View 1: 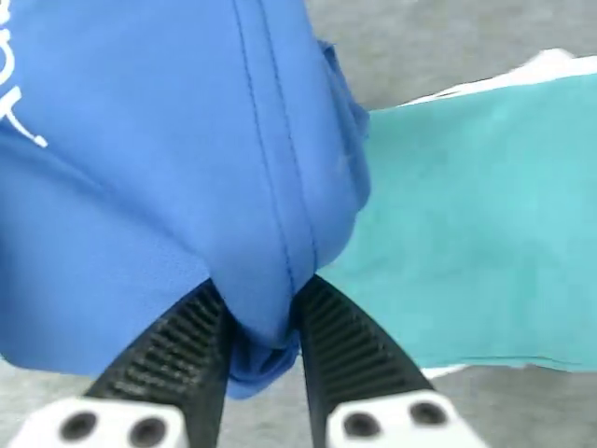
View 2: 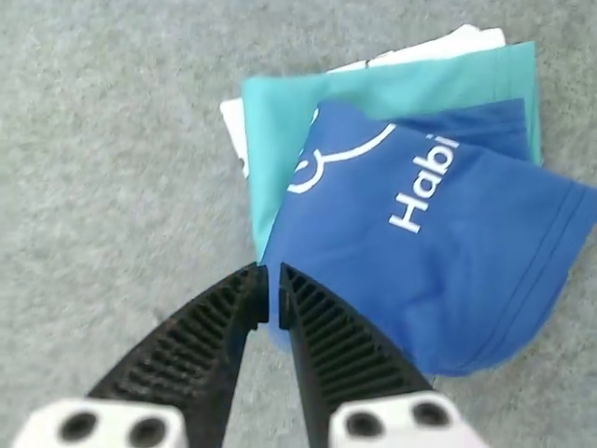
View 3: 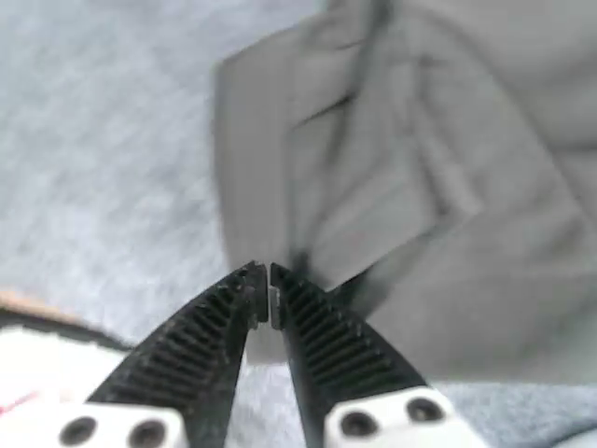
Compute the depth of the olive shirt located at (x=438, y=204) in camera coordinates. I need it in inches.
About 5.1 in.

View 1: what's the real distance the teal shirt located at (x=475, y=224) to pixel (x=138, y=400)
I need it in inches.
About 7.2 in.

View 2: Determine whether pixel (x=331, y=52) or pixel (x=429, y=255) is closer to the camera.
Pixel (x=429, y=255).

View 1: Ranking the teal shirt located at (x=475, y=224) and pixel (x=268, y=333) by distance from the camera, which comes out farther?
The teal shirt located at (x=475, y=224).

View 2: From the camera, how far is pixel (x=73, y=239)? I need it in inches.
About 11.2 in.

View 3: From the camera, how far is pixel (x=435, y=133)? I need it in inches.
About 4.8 in.

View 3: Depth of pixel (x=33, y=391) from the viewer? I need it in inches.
About 6.3 in.

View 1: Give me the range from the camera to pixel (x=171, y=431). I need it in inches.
About 2.8 in.

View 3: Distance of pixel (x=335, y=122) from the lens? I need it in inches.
About 4.8 in.

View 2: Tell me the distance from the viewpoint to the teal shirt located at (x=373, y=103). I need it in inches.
About 9.7 in.

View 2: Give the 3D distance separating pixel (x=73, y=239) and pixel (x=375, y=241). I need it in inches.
About 7.9 in.

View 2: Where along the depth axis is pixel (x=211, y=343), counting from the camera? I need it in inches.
About 3.8 in.

